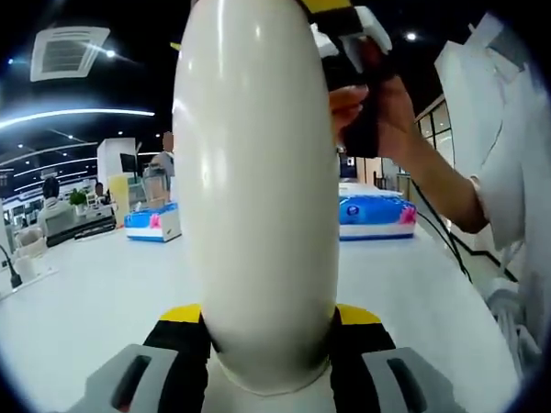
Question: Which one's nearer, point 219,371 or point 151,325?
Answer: point 219,371

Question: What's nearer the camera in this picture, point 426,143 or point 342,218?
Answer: point 426,143

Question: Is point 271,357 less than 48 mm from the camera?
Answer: no

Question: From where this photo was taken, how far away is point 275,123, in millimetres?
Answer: 54

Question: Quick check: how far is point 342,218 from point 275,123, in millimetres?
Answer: 262

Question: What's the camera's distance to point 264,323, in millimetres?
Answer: 61

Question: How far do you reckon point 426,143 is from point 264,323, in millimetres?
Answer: 219

